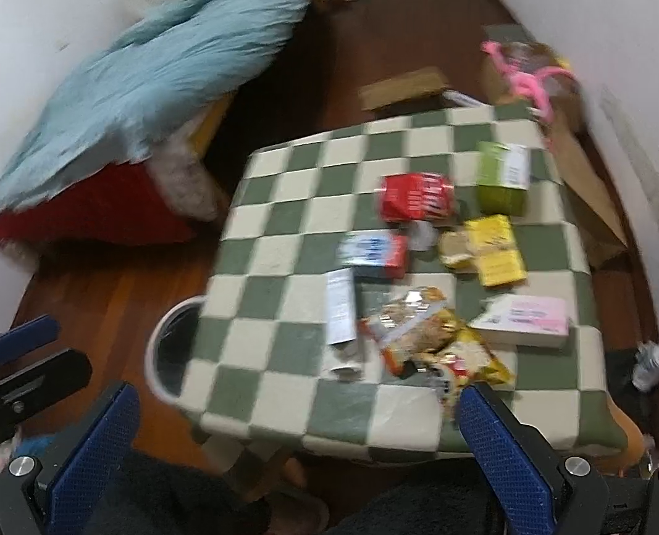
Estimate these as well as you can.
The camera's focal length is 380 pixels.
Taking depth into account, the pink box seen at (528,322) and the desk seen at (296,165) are 50.3 cm apart.
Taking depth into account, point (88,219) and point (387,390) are 138.6 cm apart.
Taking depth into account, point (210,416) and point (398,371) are 26.8 cm apart.
